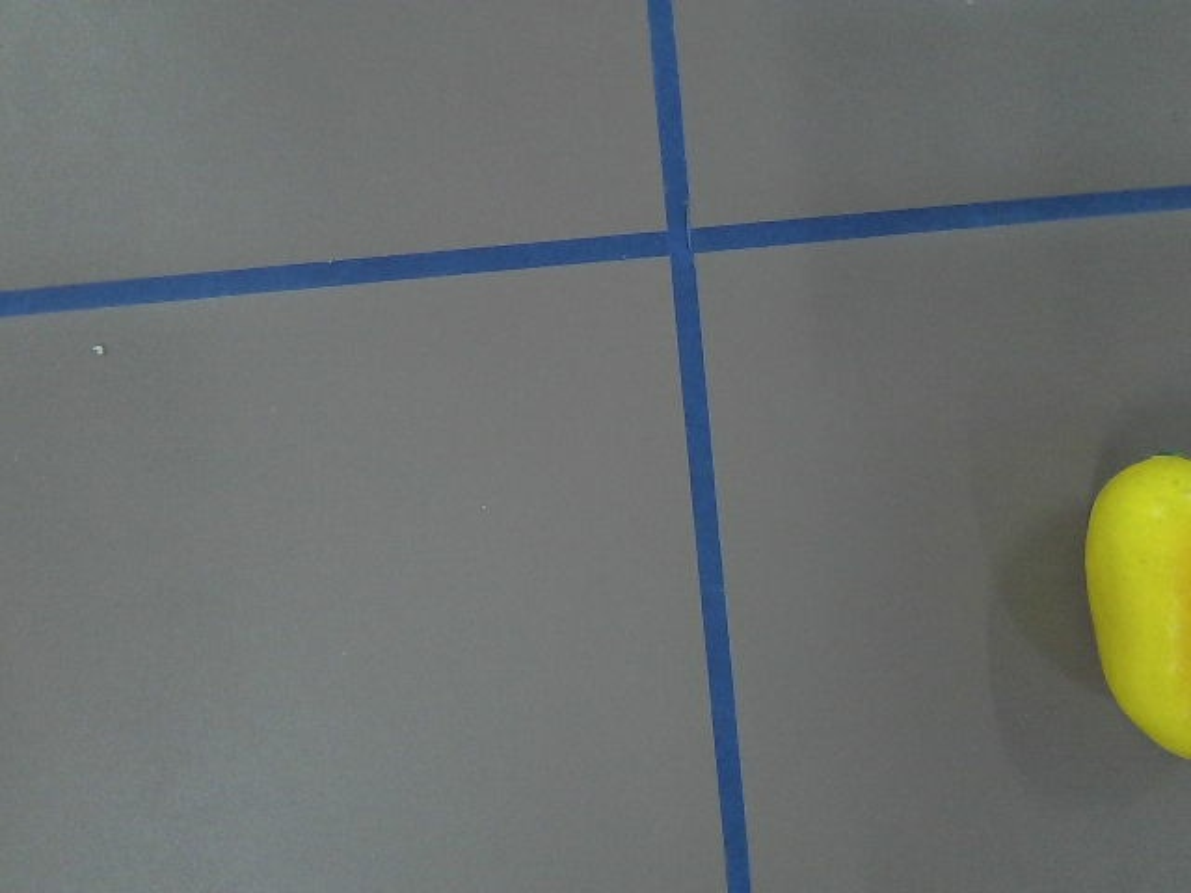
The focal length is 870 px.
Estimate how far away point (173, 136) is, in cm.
35.3
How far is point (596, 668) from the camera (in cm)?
36.5
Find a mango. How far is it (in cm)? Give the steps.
Pixel: (1154, 624)
Endpoints: (1137, 464), (1137, 726)
Apparent size = 726 - 464 = 262 px
True size: about 9.8 cm
Distance from the camera = focal length * true size / apparent size = 870 * 9.8 / 262 = 32.5 cm
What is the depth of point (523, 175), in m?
0.357
